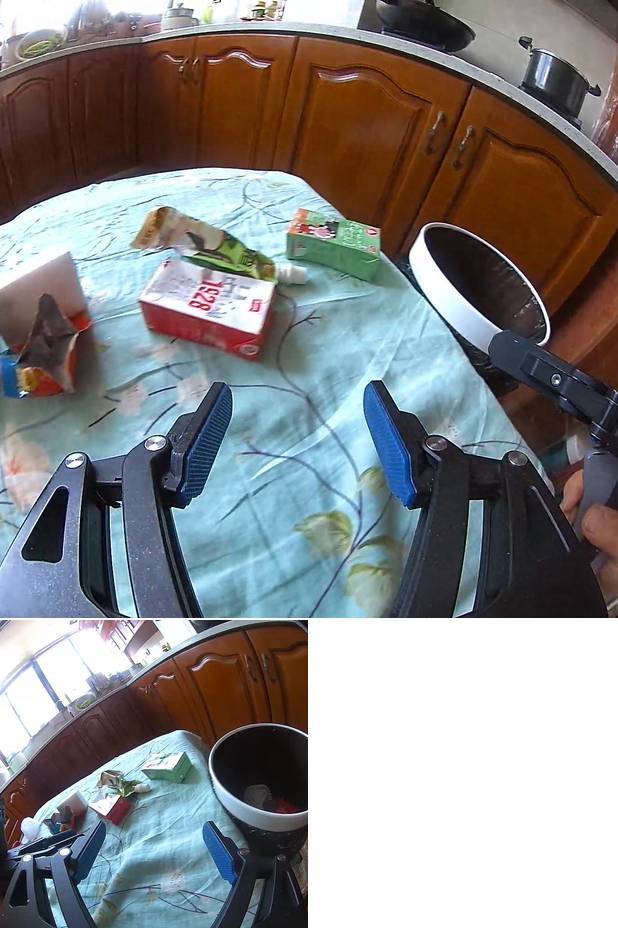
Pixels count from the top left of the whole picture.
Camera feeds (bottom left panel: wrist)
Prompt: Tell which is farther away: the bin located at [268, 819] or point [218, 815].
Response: Point [218, 815].

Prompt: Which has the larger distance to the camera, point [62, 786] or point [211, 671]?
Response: Point [62, 786].

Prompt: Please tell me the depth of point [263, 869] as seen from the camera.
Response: 5.1 centimeters.

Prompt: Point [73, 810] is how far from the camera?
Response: 31.5 centimeters.

